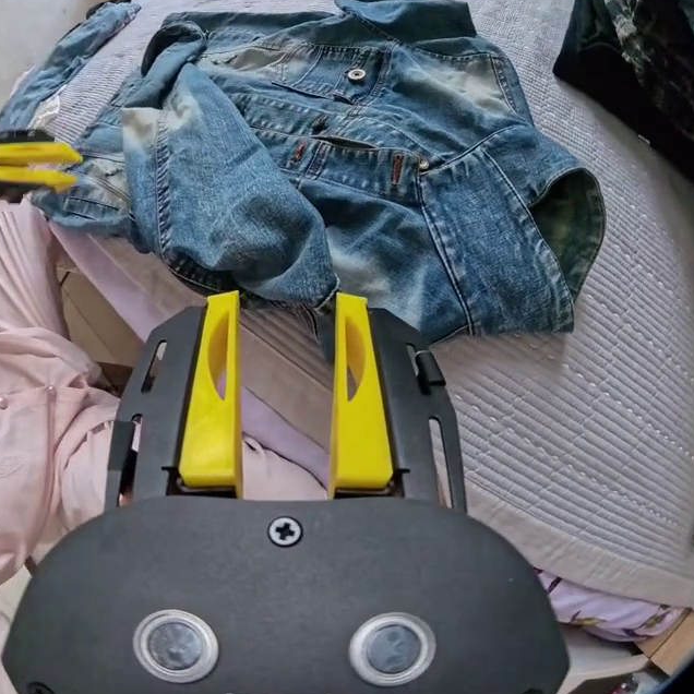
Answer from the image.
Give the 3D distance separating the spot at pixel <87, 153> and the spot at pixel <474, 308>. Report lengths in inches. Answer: 23.7
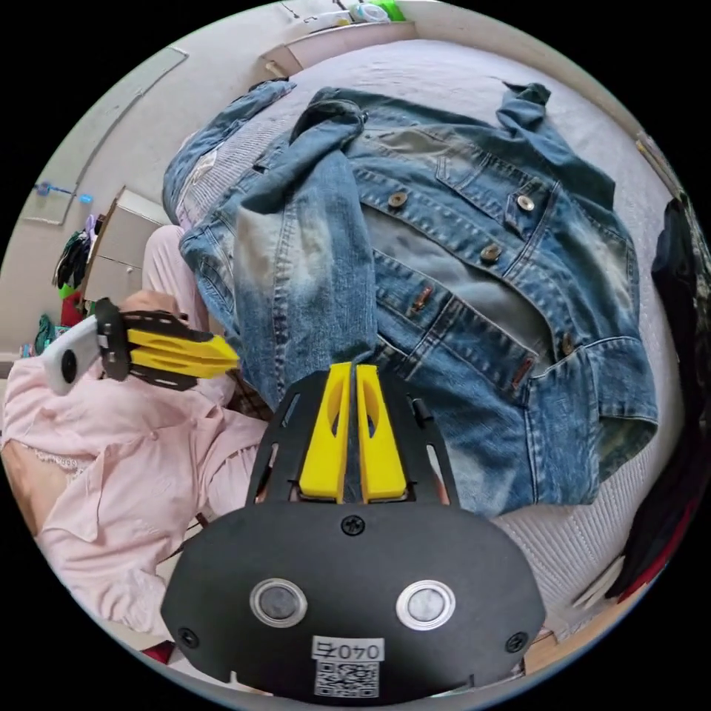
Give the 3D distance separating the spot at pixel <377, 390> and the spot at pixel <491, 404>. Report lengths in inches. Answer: 5.2
